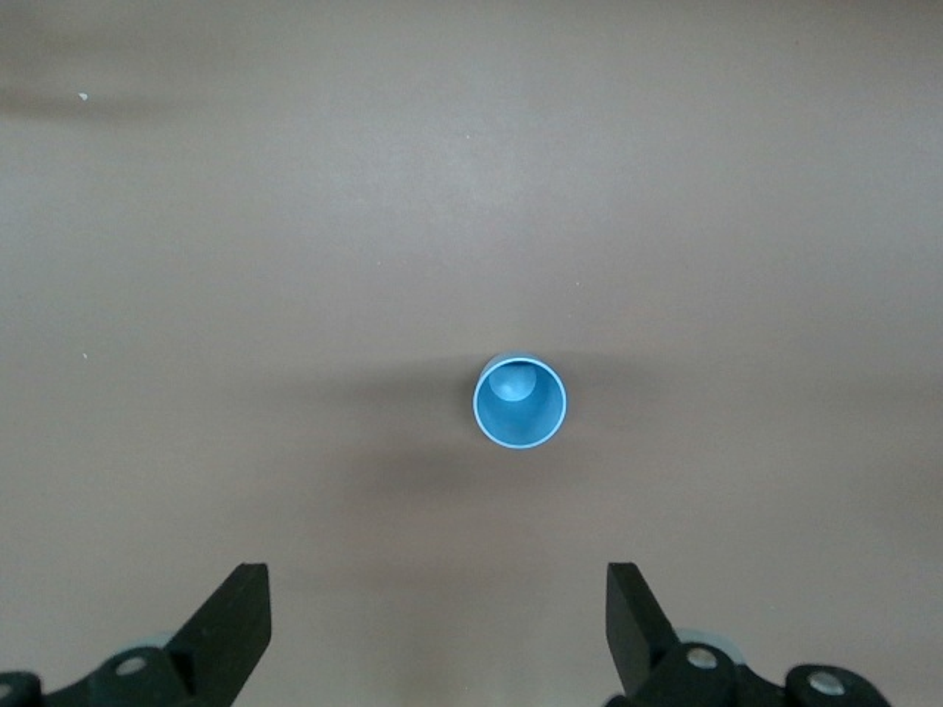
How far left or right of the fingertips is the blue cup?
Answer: Right: 5.3 centimetres.
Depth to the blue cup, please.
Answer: Approximately 57.6 centimetres.
